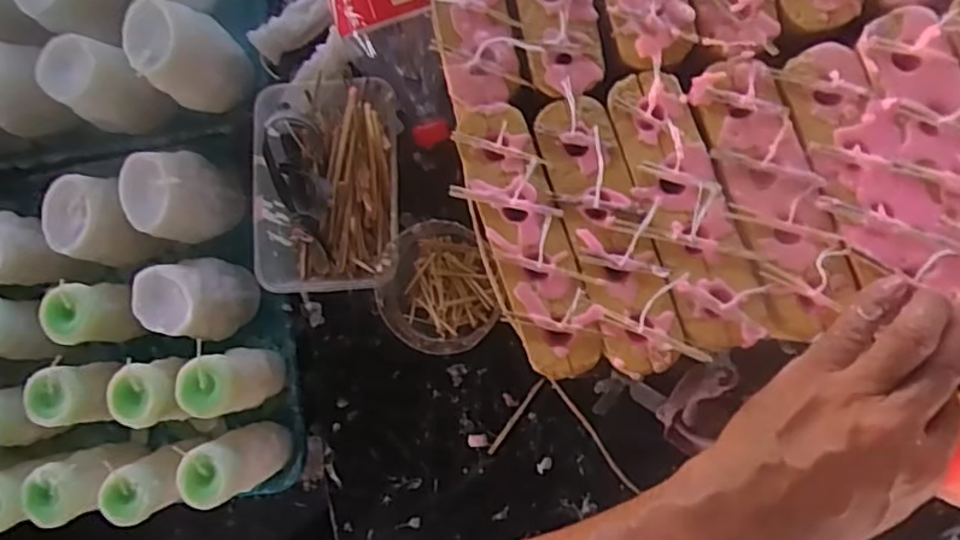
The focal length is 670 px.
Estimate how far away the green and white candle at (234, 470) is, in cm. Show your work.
Edges: (177, 489), (291, 435)
Physical span ≈ 11.3 cm
Span in pixels = sqrt((291 - 177)^2 + (489 - 435)^2) = 126 px
Distance from the camera = focal length * physical span / span in pixels = 670 * 11.3 / 126 = 60.1 cm
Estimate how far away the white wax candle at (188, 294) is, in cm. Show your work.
Edges: (132, 294), (260, 302)
Physical span ≈ 11.9 cm
Span in pixels = sqrt((260 - 132)^2 + (302 - 294)^2) = 128 px
Distance from the camera = focal length * physical span / span in pixels = 670 * 11.9 / 128 = 62.3 cm
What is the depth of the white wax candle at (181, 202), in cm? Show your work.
Edges: (118, 196), (245, 196)
Physical span ≈ 11.9 cm
Span in pixels = 245 - 118 = 127 px
Distance from the camera = focal length * physical span / span in pixels = 670 * 11.9 / 127 = 62.8 cm
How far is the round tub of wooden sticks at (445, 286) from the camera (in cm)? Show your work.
Edges: (437, 219), (437, 355)
Physical span ≈ 11.4 cm
Span in pixels = 355 - 219 = 136 px
Distance from the camera = focal length * physical span / span in pixels = 670 * 11.4 / 136 = 56.2 cm
